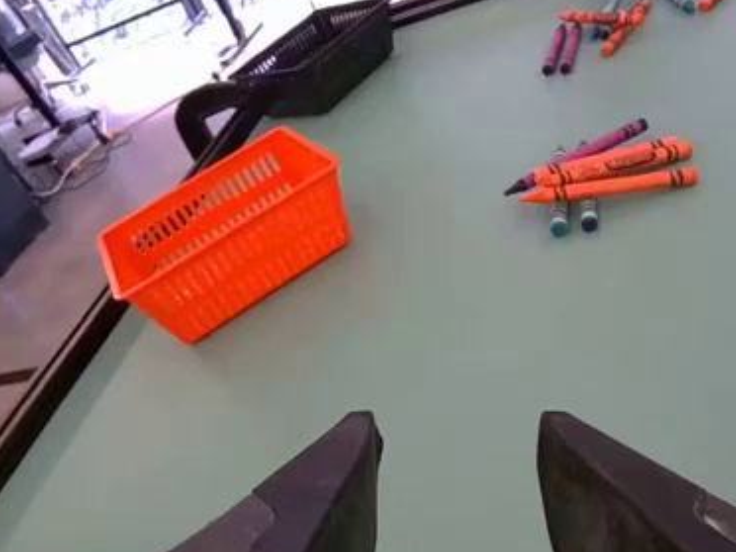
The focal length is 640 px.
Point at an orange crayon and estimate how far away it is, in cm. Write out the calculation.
Location: (632, 159)
Edges: (537, 181), (691, 145)
Span in pixels = √((691 - 537)² + (181 - 145)²) = 158 px
Physical span ≈ 8.8 cm
Distance = focal length · physical span / span in pixels = 640 · 8.8 / 158 = 35.6 cm
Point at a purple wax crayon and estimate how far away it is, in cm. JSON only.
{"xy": [560, 30], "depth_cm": 52.6}
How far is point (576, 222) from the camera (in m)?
0.35
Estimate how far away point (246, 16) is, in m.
3.19
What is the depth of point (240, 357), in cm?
38.7
